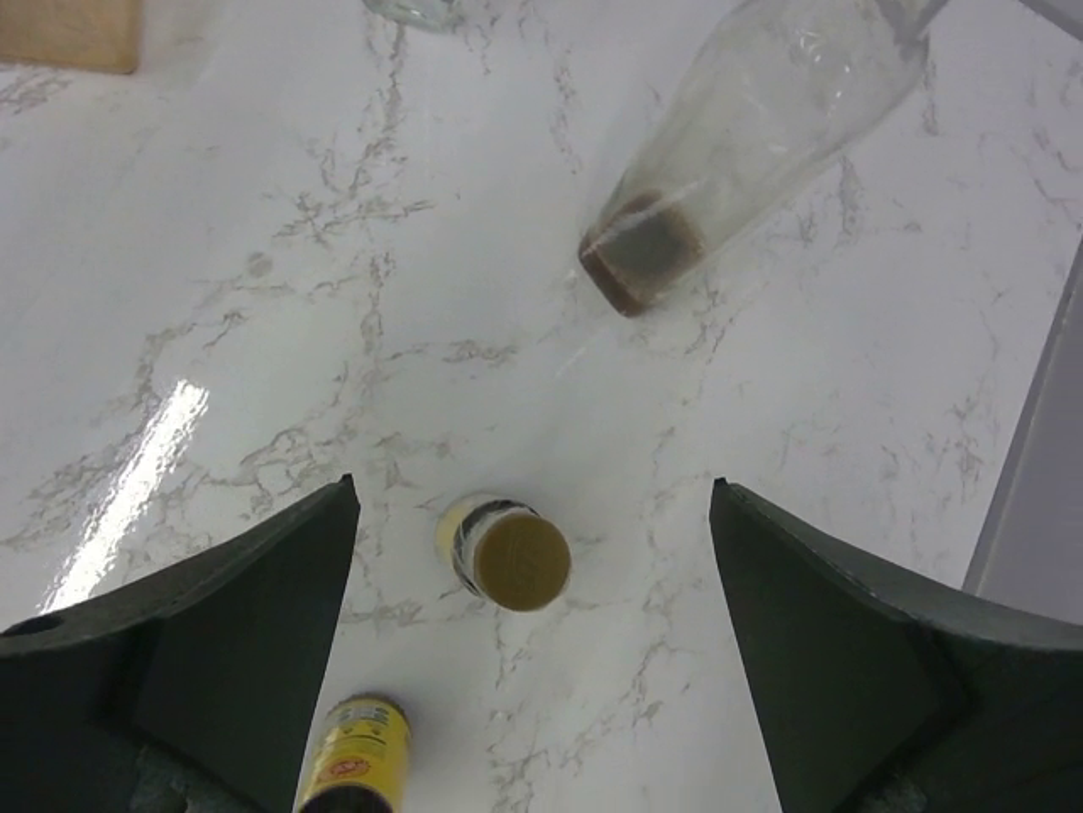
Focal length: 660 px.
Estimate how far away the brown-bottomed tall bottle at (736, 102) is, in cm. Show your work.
Actual size ≈ 5.3 cm
Edge pixels: (697, 57), (804, 182)
Apparent size = √((804 - 697)² + (182 - 57)²) = 165 px
Depth = focal length × actual size / apparent size = 660 × 5.3 / 165 = 21.2 cm
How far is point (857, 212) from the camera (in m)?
0.409
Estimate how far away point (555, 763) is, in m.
0.332
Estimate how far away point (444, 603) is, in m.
0.333
